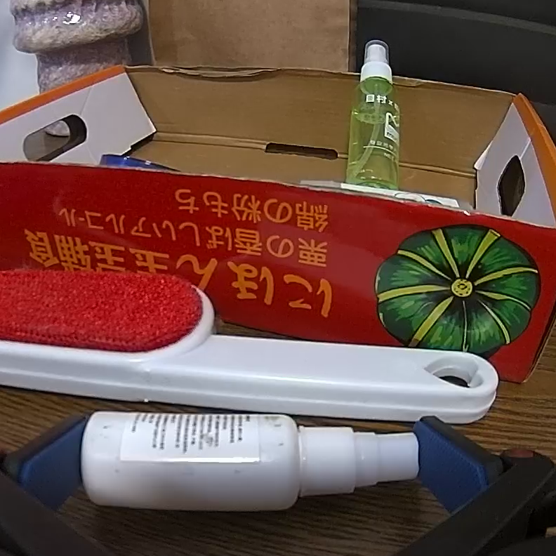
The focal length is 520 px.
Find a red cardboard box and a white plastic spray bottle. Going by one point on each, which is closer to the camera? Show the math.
Red cardboard box: pixel (253, 241), depth ~ 19.5 cm
White plastic spray bottle: pixel (210, 459), depth ~ 12.2 cm
Comparison: 12.2 < 19.5
Closer: white plastic spray bottle
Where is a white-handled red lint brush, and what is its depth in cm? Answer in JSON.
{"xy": [126, 342], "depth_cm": 17.8}
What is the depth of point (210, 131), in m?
0.427
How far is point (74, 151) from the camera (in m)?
0.360
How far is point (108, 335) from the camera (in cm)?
17.9
